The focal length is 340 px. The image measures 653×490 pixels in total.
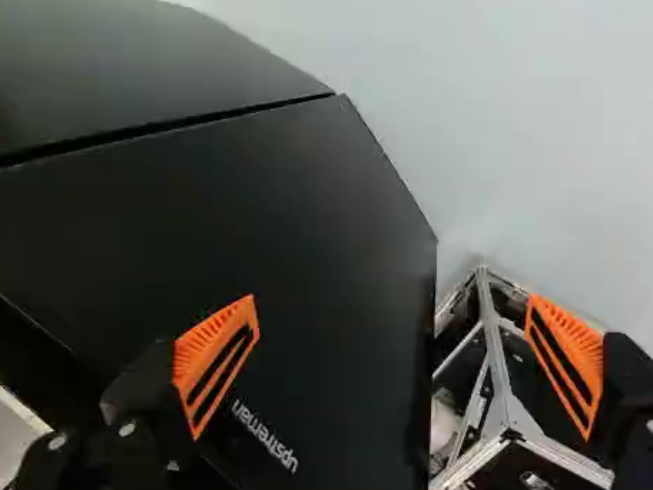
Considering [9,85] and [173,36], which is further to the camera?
[173,36]

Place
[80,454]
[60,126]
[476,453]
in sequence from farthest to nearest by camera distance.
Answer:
[476,453]
[60,126]
[80,454]

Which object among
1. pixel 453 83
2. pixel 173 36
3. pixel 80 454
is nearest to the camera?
pixel 80 454

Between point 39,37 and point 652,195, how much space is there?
1132 millimetres

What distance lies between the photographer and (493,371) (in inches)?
21.29

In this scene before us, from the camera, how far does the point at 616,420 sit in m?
0.098

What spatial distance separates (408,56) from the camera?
0.754m

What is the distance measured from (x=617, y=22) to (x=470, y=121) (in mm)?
356

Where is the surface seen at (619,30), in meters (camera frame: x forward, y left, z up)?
(0.601, -0.614, 0.454)

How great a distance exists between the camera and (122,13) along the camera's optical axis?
0.549 metres

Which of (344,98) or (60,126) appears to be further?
(344,98)

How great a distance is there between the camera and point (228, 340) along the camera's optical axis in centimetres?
16.4

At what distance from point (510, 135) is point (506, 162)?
0.067 m

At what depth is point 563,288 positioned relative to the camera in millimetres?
881

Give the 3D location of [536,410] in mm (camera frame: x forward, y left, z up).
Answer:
(542, -355, -283)

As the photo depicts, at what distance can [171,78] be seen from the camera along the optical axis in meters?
0.439

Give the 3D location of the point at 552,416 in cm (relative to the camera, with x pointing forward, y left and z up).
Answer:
(54.3, -38.5, -29.6)

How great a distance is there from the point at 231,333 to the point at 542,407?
2.015 feet

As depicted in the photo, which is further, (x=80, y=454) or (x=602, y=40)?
(x=602, y=40)

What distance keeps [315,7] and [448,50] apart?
0.322m

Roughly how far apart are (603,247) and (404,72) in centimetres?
69.1

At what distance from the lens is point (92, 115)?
304mm

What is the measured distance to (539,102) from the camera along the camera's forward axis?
70.7 centimetres
